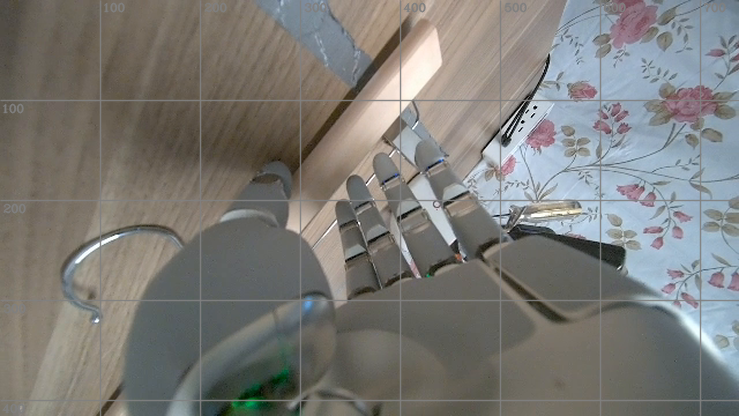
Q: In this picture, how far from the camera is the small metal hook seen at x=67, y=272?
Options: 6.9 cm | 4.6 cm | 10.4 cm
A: 10.4 cm
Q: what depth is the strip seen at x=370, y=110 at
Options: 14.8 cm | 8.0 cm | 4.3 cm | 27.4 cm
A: 14.8 cm
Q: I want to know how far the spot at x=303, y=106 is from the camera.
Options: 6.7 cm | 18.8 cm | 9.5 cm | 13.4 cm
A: 13.4 cm
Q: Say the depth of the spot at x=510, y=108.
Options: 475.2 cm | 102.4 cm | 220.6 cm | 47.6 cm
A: 47.6 cm
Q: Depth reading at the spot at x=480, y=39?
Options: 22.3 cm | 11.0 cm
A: 22.3 cm
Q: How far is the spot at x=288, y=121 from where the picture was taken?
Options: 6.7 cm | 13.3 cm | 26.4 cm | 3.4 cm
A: 13.3 cm
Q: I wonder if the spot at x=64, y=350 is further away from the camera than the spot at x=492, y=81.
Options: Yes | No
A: No
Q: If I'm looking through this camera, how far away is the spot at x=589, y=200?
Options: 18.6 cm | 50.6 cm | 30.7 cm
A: 50.6 cm
